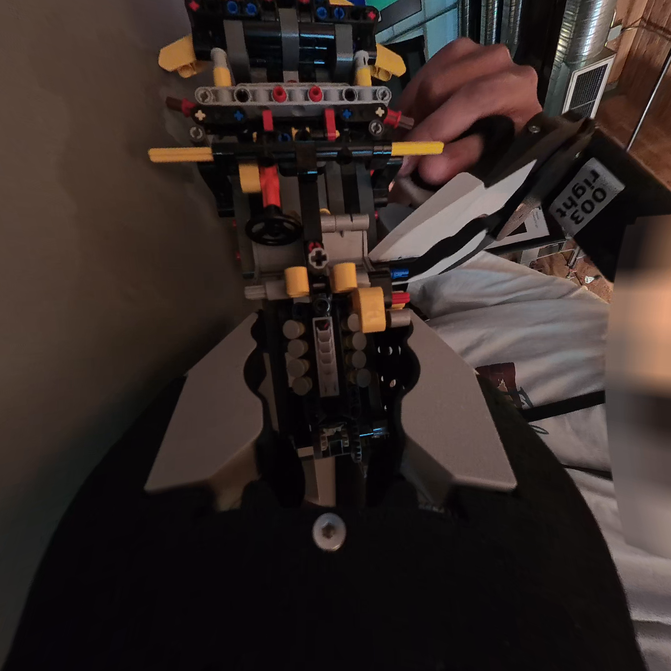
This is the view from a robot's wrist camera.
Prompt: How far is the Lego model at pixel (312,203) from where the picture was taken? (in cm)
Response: 12.3cm.

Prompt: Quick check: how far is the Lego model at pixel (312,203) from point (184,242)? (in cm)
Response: Close to 5.9cm.

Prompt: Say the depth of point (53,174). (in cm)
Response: Approximately 8.2cm.

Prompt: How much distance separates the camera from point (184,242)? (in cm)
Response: 12.4cm.

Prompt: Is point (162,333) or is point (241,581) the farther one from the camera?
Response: Point (162,333) is more distant.

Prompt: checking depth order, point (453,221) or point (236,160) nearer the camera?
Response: Point (236,160) is the nearer one.

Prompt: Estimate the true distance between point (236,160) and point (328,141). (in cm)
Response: Around 4.0cm, point to point.

